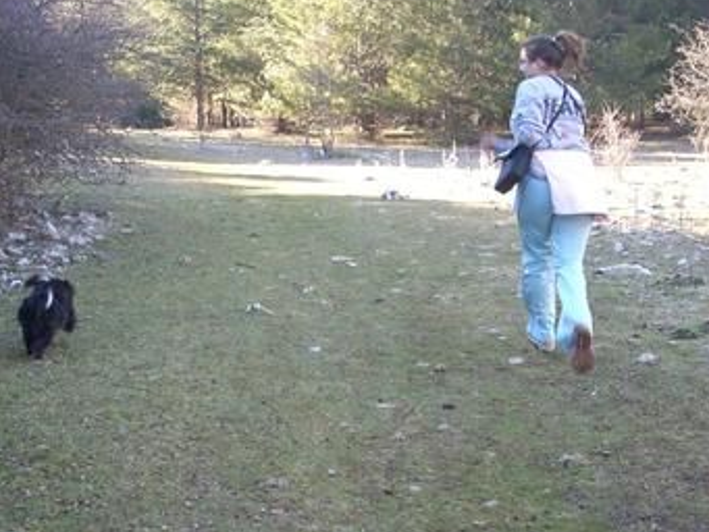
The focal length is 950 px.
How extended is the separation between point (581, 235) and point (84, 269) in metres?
5.87

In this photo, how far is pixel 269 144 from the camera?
127 ft

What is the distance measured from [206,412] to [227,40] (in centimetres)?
4000

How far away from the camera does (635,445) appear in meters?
4.74

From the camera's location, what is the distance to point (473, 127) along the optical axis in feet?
122

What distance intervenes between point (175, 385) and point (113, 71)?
8448mm

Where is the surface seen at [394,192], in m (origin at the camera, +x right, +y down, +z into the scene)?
(0.72, -1.34, 17.36)

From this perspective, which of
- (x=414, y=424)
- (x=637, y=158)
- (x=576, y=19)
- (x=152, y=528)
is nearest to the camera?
(x=152, y=528)

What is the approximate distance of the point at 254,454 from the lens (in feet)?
15.6

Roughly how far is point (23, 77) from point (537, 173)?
24.3 ft

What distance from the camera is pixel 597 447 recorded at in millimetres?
4728

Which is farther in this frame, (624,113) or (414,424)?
(624,113)

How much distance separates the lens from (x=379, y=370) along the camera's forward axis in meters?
6.22

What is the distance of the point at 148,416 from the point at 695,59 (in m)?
17.4

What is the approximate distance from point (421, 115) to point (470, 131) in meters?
2.41

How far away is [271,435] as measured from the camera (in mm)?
5020

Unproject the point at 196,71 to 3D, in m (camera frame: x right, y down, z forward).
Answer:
(-7.49, -9.20, 45.43)

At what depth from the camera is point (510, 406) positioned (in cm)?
544

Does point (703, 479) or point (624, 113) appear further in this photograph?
point (624, 113)

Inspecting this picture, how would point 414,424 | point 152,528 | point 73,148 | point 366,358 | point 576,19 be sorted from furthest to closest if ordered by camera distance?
point 576,19, point 73,148, point 366,358, point 414,424, point 152,528

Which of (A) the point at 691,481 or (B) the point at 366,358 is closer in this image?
(A) the point at 691,481

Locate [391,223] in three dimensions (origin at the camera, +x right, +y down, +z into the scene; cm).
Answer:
(53, -60, 1359)

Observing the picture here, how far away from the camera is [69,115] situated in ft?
38.1
